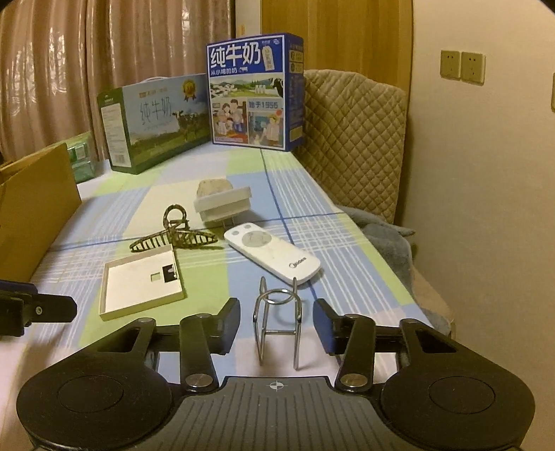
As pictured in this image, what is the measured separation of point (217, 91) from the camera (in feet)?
1.952

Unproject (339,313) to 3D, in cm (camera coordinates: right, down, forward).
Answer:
(5.3, 7.5, 21.2)

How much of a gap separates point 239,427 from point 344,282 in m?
0.218

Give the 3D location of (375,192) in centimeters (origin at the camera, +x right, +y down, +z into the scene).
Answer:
(31.3, -10.9, 80.2)

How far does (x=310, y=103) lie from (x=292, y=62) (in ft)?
0.535

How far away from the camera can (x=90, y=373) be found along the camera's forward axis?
4.7 centimetres

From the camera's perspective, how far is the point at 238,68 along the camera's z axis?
0.539m

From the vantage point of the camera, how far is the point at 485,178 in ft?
1.718

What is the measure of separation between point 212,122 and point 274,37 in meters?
0.281

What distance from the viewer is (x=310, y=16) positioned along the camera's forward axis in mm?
566

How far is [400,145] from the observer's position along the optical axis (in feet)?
2.443

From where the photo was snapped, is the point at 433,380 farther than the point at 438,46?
No

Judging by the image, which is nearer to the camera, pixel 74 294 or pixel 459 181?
pixel 74 294

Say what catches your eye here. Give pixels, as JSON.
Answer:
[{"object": "wire rack", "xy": [278, 323]}]

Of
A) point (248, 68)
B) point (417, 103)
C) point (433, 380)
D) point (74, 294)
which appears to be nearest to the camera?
point (433, 380)

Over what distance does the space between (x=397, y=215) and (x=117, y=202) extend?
0.918m

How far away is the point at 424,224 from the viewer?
798 mm

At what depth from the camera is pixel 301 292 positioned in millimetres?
235
